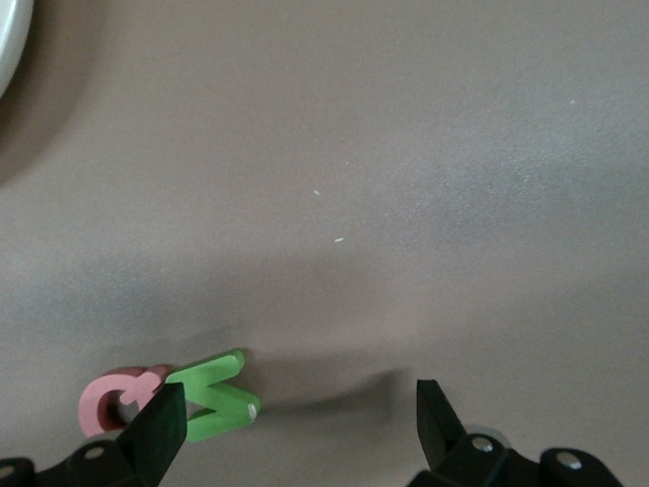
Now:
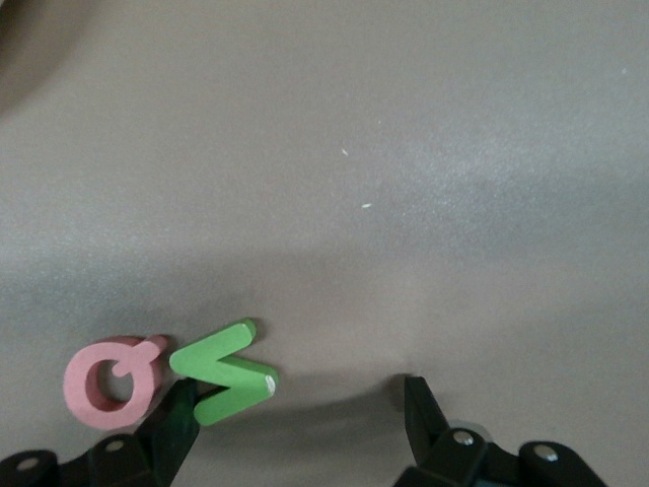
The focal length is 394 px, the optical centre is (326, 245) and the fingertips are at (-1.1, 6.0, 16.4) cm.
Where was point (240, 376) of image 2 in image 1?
[226, 402]
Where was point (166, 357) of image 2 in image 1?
[164, 380]
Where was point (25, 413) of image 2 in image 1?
[47, 439]
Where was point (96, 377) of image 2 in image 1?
[107, 405]
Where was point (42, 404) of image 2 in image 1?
[60, 431]
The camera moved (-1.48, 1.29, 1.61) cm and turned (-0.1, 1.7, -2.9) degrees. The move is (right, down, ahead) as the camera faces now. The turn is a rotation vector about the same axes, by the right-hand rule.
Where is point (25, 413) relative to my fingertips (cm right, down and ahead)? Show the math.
Same point in image 1: (47, 439)
Lens distortion: small
With the camera's turn undone = (47, 439) rotated by (0.1, -1.7, 2.9) degrees = (20, 427)
Shift in y = 427 − 413 = 14 px
Pixels from centre = 427 − 245 = 182 px
Depth = (focal length × move down − pixels from centre × move ahead) ÷ shift = (394 × 1.29 − 182 × 1.61) ÷ 14 = (508.26 − 293.02) ÷ 14 = 215.24 ÷ 14 = 15.4 cm
Right of the camera ≈ -11.9 cm
Down from the camera ≈ 6.7 cm
From the fingertips = (right, down, depth) − fingertips = (-11.9, 6.7, 15.4) − (-1.1, 6.0, 16.4) = (-10.8, 0.7, -1.0) cm
Would the fingertips close on that exact spot? no
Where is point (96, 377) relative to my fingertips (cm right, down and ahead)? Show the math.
Same point in image 1: (107, 405)
Lens distortion: small
With the camera's turn undone = (107, 405) rotated by (0.1, -1.7, 2.9) degrees = (84, 395)
Shift in y = 395 − 377 = 18 px
Pixels from centre = 395 − 245 = 150 px
Depth = (focal length × move down − pixels from centre × move ahead) ÷ shift = (394 × 1.29 − 150 × 1.61) ÷ 18 = (508.26 − 241.5) ÷ 18 = 266.76 ÷ 18 = 14.8 cm
Right of the camera ≈ -8.8 cm
Down from the camera ≈ 5.1 cm
From the fingertips = (right, down, depth) − fingertips = (-8.8, 5.1, 14.8) − (-1.1, 6.0, 16.4) = (-7.7, -0.9, -1.6) cm
Would the fingertips close on that exact spot? no
